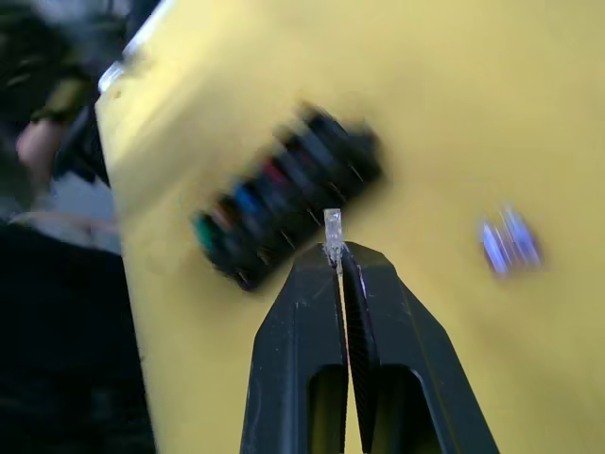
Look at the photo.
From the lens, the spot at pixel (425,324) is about 65 mm away.
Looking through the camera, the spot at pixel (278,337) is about 62 mm away.
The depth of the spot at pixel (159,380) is 220 mm.
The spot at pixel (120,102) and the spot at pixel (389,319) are 468 mm apart.
